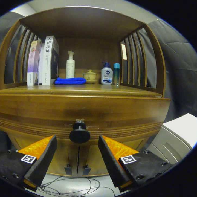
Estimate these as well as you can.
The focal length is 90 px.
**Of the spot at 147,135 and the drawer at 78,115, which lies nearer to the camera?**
Between the spot at 147,135 and the drawer at 78,115, the one more in the foreground is the drawer at 78,115.

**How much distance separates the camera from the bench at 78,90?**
The bench at 78,90 sits 7.6 inches from the camera.

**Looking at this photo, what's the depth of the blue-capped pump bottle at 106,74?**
The distance between the lens and the blue-capped pump bottle at 106,74 is 18.2 inches.

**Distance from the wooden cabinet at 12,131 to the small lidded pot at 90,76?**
The Euclidean distance from the small lidded pot at 90,76 to the wooden cabinet at 12,131 measures 16.9 inches.

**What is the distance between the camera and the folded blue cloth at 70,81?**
Along the camera's viewing axis, the folded blue cloth at 70,81 is 14.5 inches out.

